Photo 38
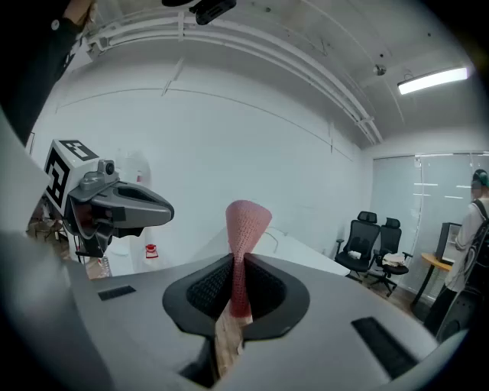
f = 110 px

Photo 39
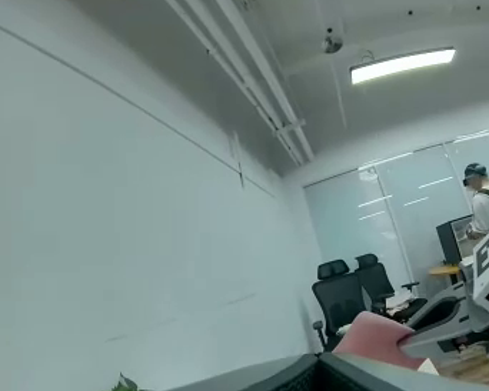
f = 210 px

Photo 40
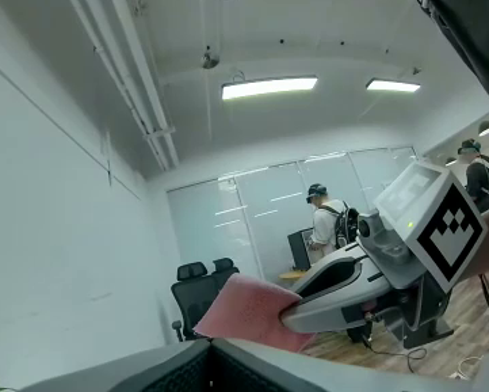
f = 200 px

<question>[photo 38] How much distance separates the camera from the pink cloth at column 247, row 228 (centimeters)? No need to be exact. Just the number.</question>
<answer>12</answer>
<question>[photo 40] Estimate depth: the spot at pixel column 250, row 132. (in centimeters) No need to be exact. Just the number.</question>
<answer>354</answer>
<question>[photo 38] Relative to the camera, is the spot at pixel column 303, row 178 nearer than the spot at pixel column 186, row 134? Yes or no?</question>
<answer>No</answer>
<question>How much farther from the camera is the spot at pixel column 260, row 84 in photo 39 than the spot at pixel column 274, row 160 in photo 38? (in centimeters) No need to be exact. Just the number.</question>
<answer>63</answer>
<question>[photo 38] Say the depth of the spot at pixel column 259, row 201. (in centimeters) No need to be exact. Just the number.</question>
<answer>127</answer>
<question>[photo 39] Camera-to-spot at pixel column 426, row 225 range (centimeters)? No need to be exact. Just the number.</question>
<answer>215</answer>
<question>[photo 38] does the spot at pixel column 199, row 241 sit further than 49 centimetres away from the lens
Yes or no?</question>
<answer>Yes</answer>
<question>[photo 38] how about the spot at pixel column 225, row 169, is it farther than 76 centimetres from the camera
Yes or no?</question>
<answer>Yes</answer>
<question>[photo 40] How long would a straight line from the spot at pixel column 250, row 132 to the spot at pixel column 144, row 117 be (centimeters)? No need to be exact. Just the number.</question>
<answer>196</answer>
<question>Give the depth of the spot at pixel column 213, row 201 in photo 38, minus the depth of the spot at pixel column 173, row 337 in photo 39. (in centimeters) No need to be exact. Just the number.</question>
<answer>33</answer>
